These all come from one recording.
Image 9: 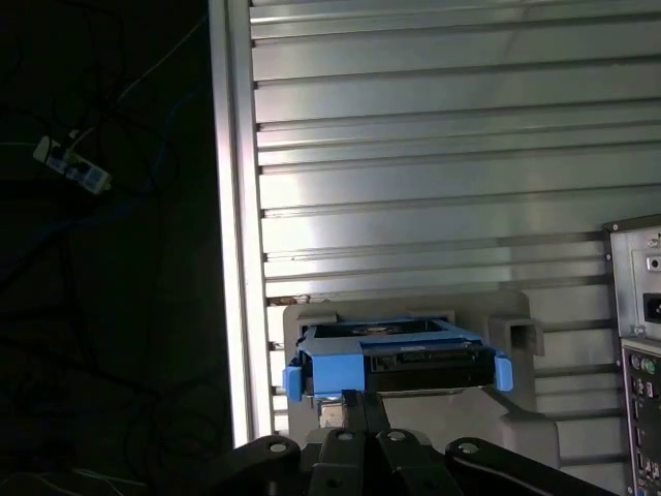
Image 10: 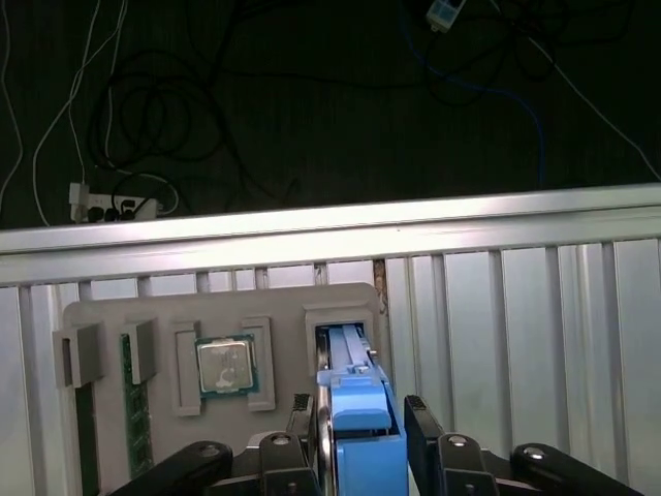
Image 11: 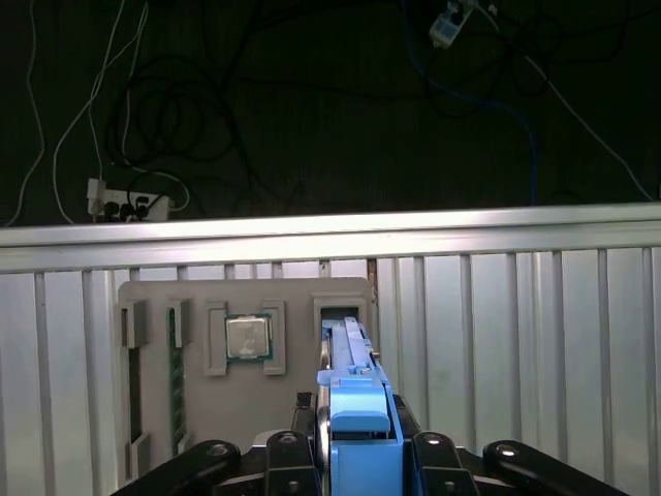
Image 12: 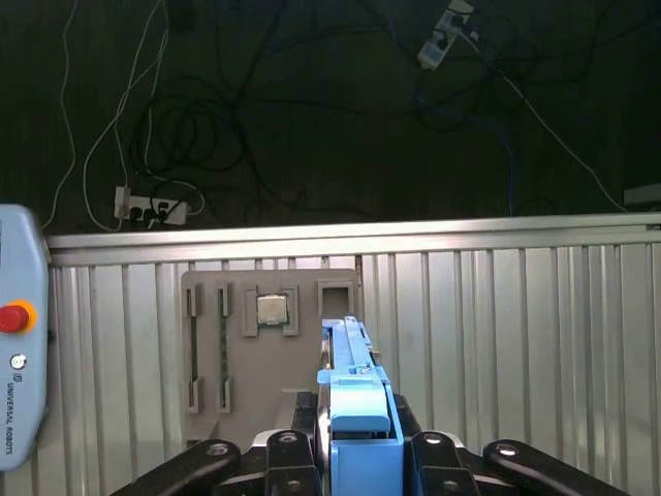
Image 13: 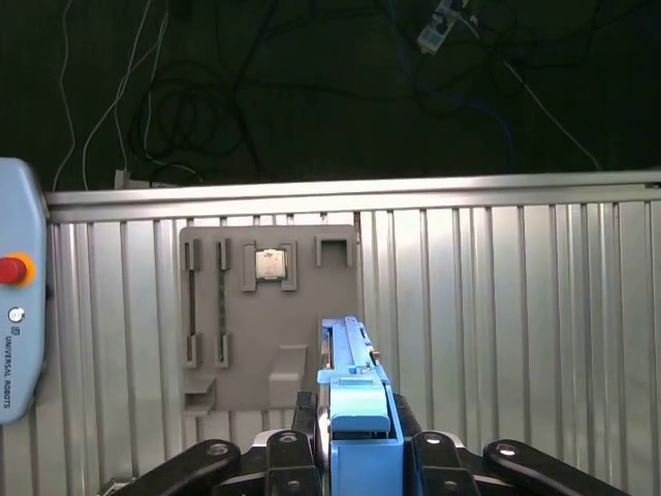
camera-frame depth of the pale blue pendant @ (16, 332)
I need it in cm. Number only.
44.8
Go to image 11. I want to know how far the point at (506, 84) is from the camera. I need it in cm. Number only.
119.5
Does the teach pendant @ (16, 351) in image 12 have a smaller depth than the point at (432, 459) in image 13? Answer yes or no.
no
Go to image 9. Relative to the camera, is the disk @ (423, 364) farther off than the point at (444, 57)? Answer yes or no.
no
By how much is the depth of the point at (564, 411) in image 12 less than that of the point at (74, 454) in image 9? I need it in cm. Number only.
68.9
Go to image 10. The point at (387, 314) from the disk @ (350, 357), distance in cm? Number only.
10.8
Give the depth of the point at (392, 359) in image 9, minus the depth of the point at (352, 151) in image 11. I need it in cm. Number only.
-97.2
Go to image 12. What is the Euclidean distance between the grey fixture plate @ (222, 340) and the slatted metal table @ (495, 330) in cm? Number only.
32.7
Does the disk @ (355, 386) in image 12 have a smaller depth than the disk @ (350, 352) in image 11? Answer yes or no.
yes
